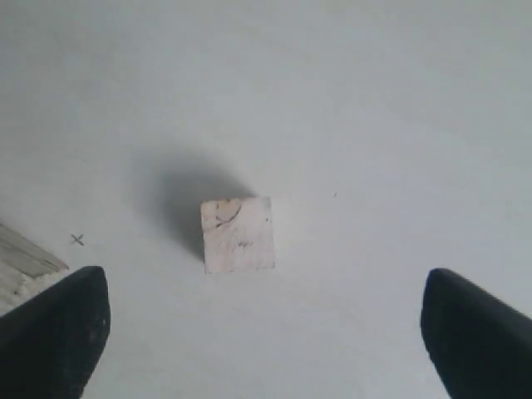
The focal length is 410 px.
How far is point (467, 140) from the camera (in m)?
0.288
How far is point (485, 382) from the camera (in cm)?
6.6
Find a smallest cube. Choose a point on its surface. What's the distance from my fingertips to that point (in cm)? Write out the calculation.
Where the fingertips would meet: pixel (263, 291), depth ≈ 12.0 cm
Smallest cube: pixel (238, 233), depth ≈ 22.6 cm
Ahead = object depth - fingertip depth = 22.6 - 12.0 = 10.6 cm
Right of the fingertips ≈ -1.4 cm
Down from the fingertips ≈ -0.4 cm
Straight-line distance = √(ahead² + right² + down²) = √(10.6² + (-1.4)² + (-0.4)²) = 10.7 cm
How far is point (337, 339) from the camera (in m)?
0.265
